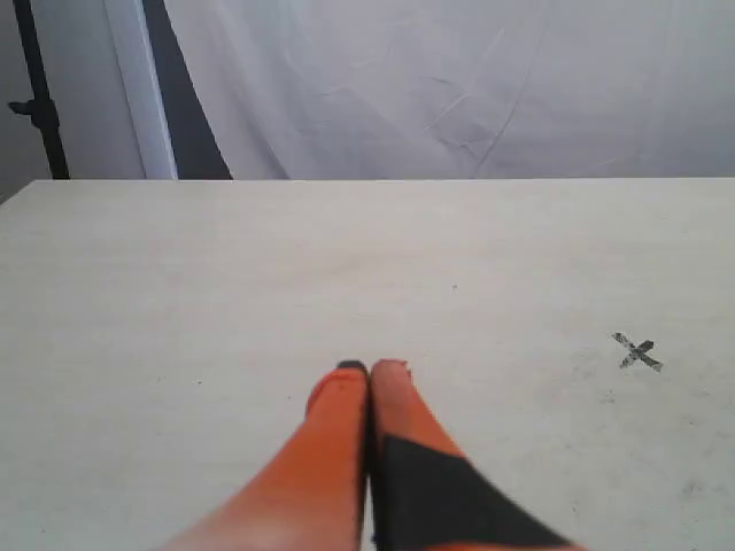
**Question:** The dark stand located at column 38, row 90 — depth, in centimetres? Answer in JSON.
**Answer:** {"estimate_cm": 80.0}

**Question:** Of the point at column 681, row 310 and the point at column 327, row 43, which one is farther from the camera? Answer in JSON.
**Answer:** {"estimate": "point at column 327, row 43"}

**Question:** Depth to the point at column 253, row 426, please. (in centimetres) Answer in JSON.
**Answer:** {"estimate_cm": 35.9}

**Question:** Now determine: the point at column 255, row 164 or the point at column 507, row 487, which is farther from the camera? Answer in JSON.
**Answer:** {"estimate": "point at column 255, row 164"}

